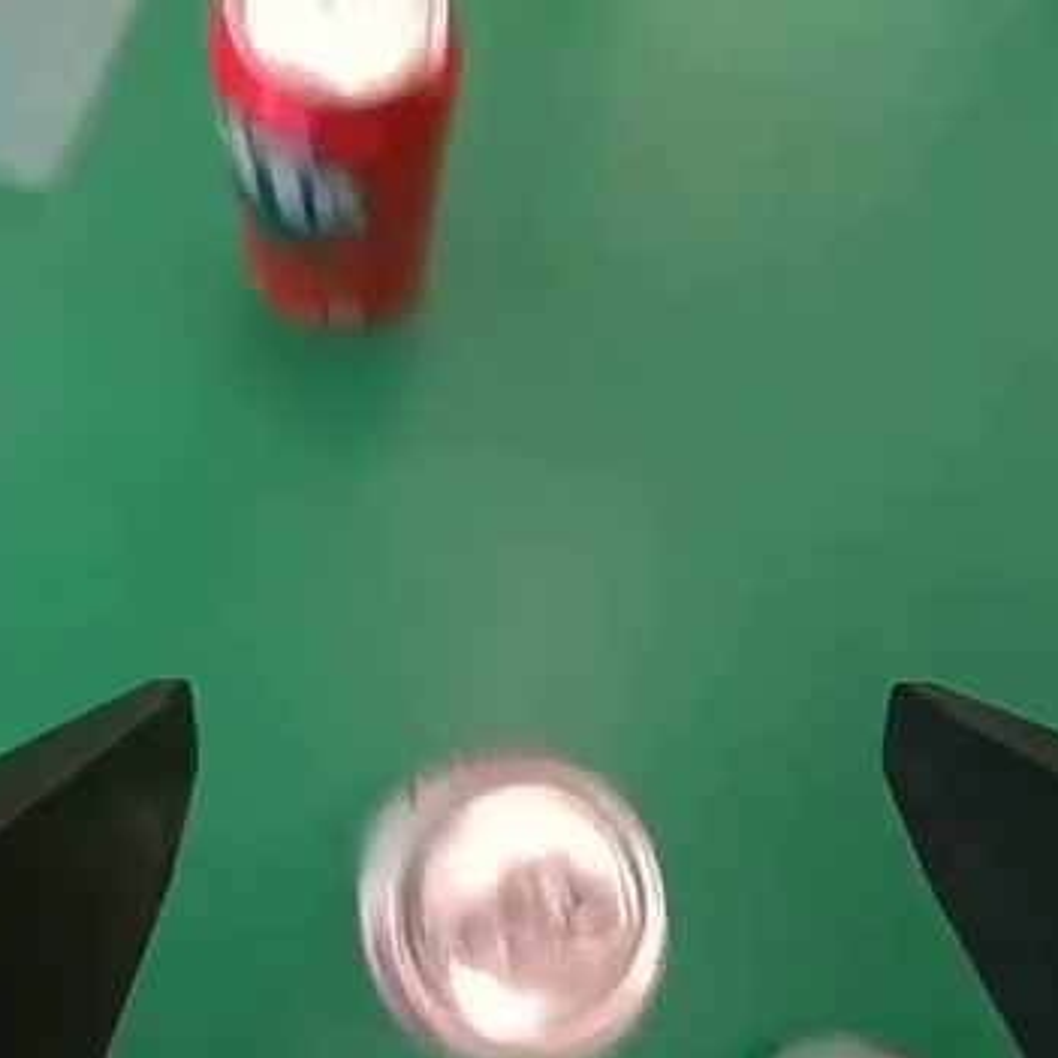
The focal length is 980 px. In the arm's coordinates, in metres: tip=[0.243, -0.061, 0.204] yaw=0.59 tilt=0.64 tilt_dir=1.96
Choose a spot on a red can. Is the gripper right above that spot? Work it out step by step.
Red can: pixel (339, 70)
Spot straight below the gripper: (400, 789)
Offset right in the image ~ -0.026 m
Offset up in the image ~ 0.161 m
Image right, in the arm's axes = (cos(yaw), sin(yaw)) = (cos(0.59), sin(0.59)) = (0.831, 0.556)
Image up, in the arm's axes = (-sin(yaw), cos(yaw)) = (-0.556, 0.831)
Move = offset right * image right + offset up * image up = -0.026 * (0.831, 0.556) + 0.161 * (-0.556, 0.831) = (-0.111, 0.119) m
New position = tip + move = (0.243, -0.061) + (-0.111, 0.119) = (0.132, 0.058) m
Distance to move = sqrt((-0.111)**2 + 0.119**2) = 0.163 m
Lined up (within 0.02 m)? 0.163 >= 0.02, so no
